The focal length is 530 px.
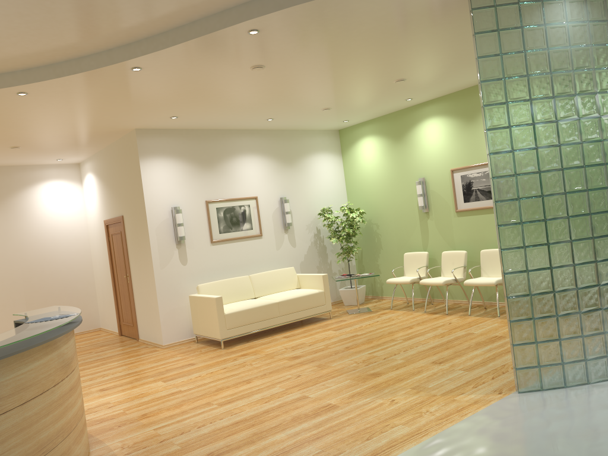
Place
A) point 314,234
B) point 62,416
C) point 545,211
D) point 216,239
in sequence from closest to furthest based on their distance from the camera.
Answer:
point 62,416, point 545,211, point 216,239, point 314,234

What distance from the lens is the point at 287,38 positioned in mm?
4913

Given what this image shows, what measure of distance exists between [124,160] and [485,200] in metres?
5.68

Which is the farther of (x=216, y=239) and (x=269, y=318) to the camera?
(x=216, y=239)

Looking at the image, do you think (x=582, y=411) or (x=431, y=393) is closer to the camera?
(x=582, y=411)

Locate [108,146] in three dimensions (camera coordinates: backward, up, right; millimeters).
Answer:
(-8995, 1385, -3342)

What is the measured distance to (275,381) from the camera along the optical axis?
5572mm

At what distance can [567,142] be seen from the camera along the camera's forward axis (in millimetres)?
4354

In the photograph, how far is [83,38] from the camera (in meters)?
4.67

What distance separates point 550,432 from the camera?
3.60 metres

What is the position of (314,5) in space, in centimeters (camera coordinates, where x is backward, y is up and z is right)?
(-422, 179, 8)

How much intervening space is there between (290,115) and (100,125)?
2.86 metres

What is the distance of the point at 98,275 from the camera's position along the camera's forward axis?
1028 centimetres

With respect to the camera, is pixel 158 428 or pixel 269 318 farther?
pixel 269 318

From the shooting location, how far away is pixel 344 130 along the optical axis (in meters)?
10.3

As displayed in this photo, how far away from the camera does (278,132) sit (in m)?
9.54

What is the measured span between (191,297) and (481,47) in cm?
548

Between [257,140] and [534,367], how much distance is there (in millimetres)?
6215

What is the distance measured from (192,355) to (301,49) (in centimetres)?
434

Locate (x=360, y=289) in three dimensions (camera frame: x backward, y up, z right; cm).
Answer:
(-958, -112, 102)

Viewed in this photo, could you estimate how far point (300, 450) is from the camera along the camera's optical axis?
150 inches

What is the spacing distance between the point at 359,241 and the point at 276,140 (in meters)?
2.57

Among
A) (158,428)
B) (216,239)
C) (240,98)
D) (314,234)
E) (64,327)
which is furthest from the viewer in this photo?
(314,234)
